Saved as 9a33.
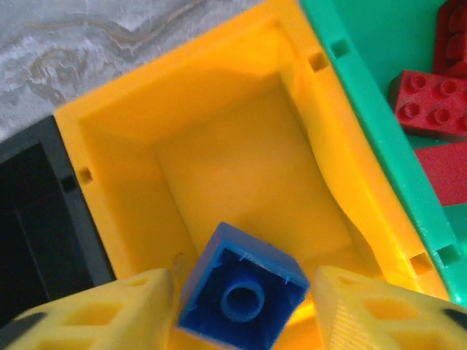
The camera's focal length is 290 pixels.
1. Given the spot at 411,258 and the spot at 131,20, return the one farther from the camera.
Between the spot at 411,258 and the spot at 131,20, the one lying at greater depth is the spot at 131,20.
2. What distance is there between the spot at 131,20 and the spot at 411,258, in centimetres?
The straight-line distance between the spot at 131,20 and the spot at 411,258 is 23.4 centimeters.
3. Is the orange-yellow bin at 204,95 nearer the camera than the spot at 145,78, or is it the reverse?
Of the orange-yellow bin at 204,95 and the spot at 145,78, the shallower in depth is the spot at 145,78.
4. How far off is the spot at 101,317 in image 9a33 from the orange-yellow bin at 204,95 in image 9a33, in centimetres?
The distance from the orange-yellow bin at 204,95 in image 9a33 to the spot at 101,317 in image 9a33 is 11.9 centimeters.
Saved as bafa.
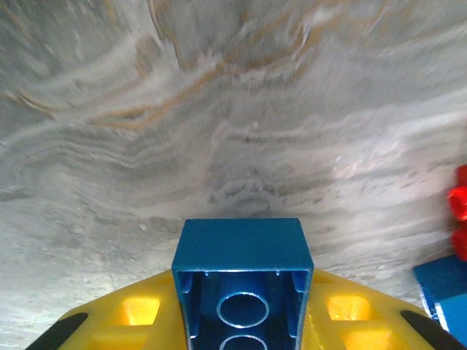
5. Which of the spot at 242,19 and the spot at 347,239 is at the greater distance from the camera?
Depth comparison of the spot at 242,19 and the spot at 347,239: the farther is the spot at 347,239.
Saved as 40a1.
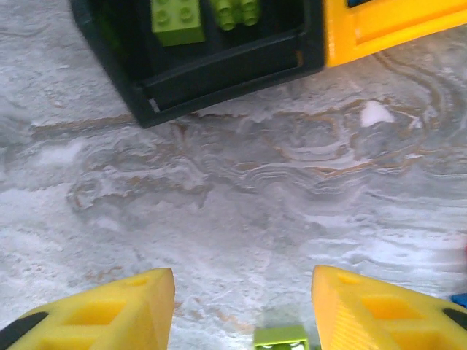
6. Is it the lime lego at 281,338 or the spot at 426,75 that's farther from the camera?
Checking the lime lego at 281,338 against the spot at 426,75, the farther from the camera turns out to be the spot at 426,75.
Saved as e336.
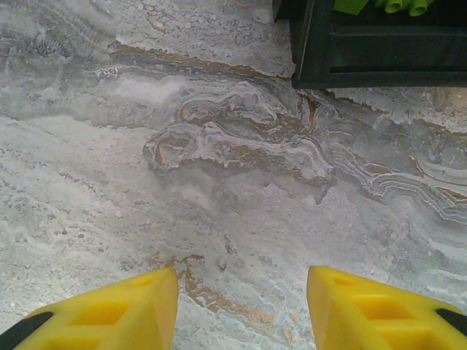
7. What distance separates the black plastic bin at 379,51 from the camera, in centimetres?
The z-distance from the camera to the black plastic bin at 379,51 is 13.3 centimeters.
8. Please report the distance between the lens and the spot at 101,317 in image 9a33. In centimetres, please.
Judging by eye, the spot at 101,317 in image 9a33 is 7.2 centimeters from the camera.
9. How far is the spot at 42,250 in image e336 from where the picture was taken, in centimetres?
The distance between the camera and the spot at 42,250 in image e336 comes out to 14.1 centimeters.
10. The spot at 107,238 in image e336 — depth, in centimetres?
The spot at 107,238 in image e336 lies at roughly 14.5 centimeters from the camera.
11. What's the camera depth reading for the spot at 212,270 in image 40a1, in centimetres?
The scene depth at the spot at 212,270 in image 40a1 is 19.4 centimeters.
